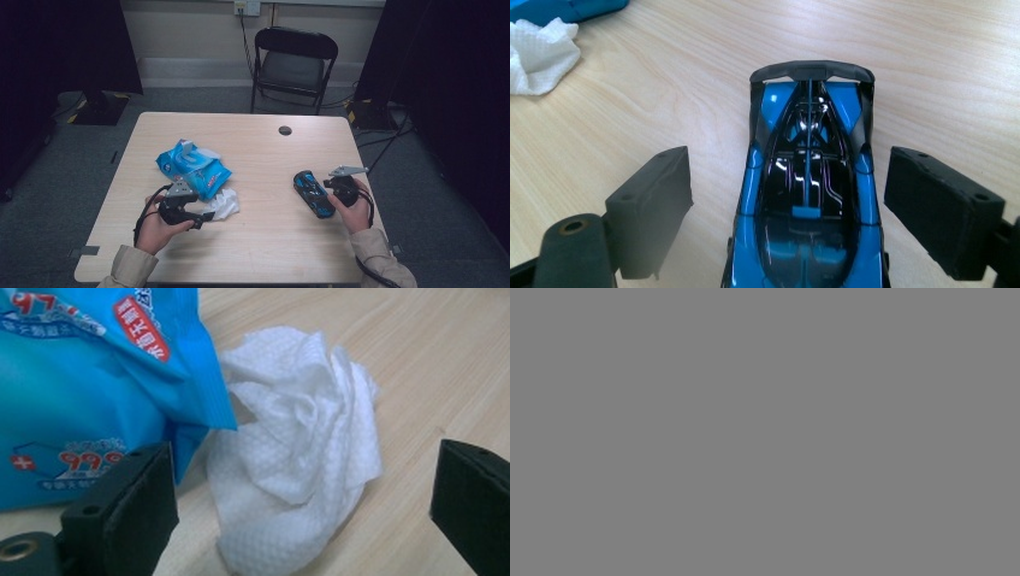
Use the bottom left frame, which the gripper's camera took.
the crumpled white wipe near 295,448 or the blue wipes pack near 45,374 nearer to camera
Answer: The blue wipes pack.
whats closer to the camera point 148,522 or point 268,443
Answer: Point 148,522.
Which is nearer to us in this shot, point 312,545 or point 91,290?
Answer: Point 312,545.
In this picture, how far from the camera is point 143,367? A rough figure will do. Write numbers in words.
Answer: One hundred twenty millimetres.
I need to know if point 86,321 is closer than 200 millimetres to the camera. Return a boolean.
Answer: True
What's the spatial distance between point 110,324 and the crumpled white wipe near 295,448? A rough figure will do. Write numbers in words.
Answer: Eighty-eight millimetres.
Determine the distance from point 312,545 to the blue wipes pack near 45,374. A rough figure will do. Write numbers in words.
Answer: One hundred three millimetres.
